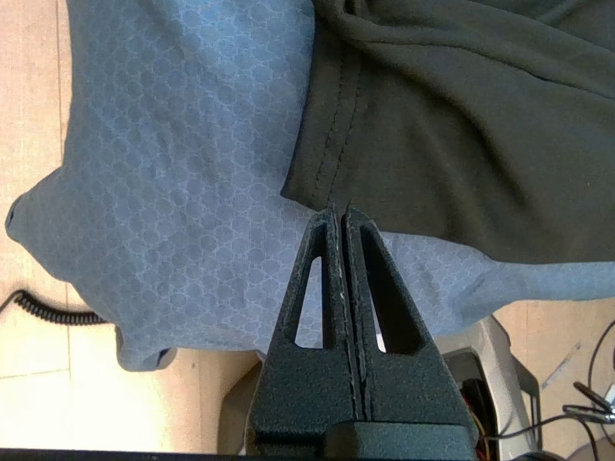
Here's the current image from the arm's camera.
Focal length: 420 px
The actual distance between the surface at <72, 200> and the surface at <225, 47> is close to 10 centimetres.
Measured from the camera, the surface at <325, 116> is 16 centimetres away.
Along the camera's viewing axis, the surface at <31, 342> is 61 centimetres out.
Of the pair the surface at <225, 47> and the surface at <52, 83>, the one farther out is the surface at <52, 83>.
Out of the surface at <459, 292> and the surface at <36, 350>, the one further from the camera is the surface at <36, 350>.
From the viewpoint of this photo, the surface at <72, 200> is 19 centimetres away.
